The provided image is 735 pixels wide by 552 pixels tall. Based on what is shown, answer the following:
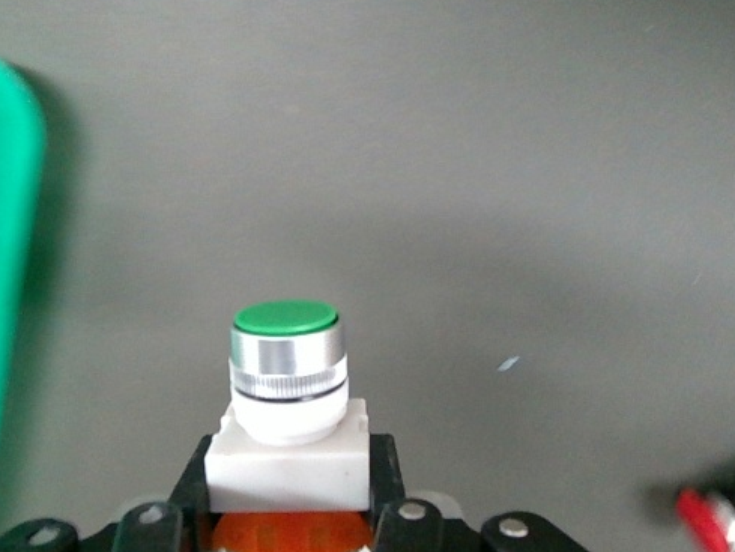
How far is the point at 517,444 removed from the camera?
0.34 m

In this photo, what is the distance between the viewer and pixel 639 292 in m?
0.31

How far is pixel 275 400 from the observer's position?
0.13m

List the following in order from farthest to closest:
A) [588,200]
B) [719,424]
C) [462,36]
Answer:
[719,424], [588,200], [462,36]

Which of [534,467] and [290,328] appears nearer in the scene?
[290,328]

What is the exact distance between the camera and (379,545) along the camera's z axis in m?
0.10

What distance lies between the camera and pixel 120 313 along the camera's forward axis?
315mm

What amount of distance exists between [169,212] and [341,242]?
0.09 meters

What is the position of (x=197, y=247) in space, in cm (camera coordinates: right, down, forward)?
(-9.0, -1.5, 30.4)

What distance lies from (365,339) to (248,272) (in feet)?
0.24

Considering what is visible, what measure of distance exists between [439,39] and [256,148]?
0.336ft

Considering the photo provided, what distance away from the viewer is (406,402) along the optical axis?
33.2 centimetres

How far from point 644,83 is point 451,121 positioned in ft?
0.30

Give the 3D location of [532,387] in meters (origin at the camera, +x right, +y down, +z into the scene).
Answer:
(0.092, 0.062, 0.329)

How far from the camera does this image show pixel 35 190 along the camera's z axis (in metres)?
0.29

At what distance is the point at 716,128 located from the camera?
0.949ft

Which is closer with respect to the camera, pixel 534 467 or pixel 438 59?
pixel 438 59

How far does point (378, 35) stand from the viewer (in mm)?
275

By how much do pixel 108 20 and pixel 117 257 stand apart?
119 mm

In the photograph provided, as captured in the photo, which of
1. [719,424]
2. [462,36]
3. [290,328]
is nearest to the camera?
[290,328]

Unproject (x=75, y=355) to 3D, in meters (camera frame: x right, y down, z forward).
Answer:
(-0.166, 0.045, 0.322)

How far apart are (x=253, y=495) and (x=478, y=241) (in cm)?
20.3
